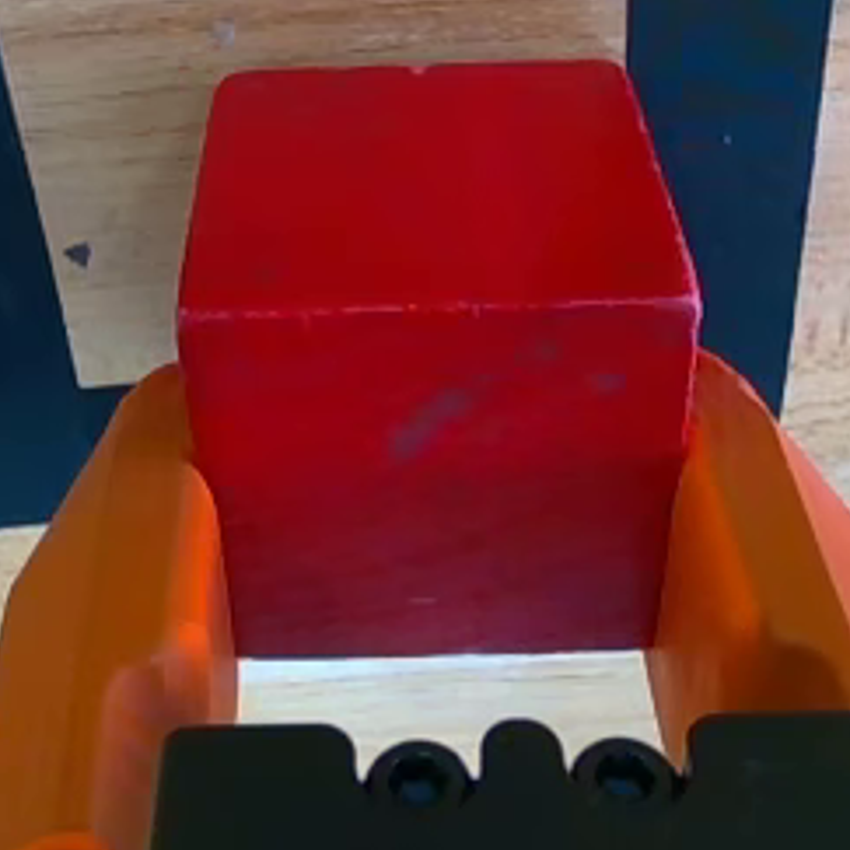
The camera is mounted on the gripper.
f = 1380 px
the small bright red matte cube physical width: 3.9 cm.
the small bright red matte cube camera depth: 10.3 cm.
